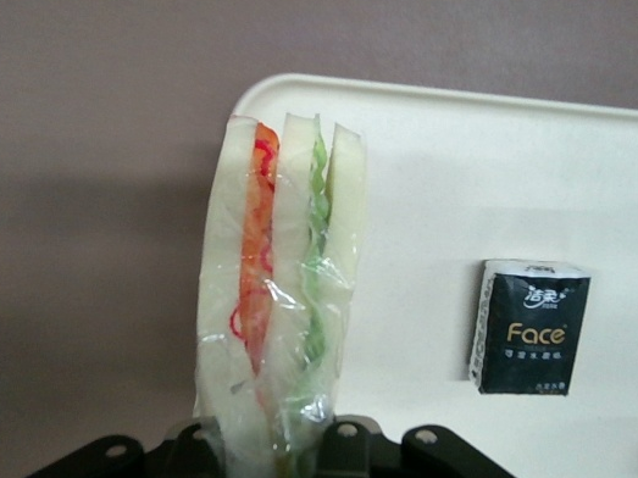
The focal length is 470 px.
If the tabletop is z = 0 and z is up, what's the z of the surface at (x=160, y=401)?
Approx. 0.0 centimetres

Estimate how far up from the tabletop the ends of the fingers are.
Approx. 12.1 centimetres

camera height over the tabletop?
Approx. 26.9 centimetres

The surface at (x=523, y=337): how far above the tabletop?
Approx. 2.5 centimetres

